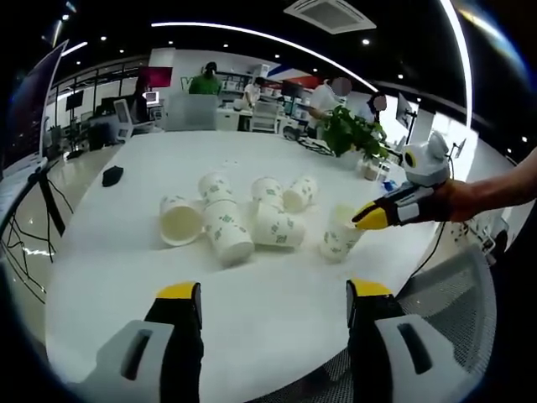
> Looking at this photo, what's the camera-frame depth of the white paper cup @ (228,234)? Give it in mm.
I'd estimate 239 millimeters.
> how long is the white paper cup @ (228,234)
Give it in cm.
That's around 10.0 centimeters.
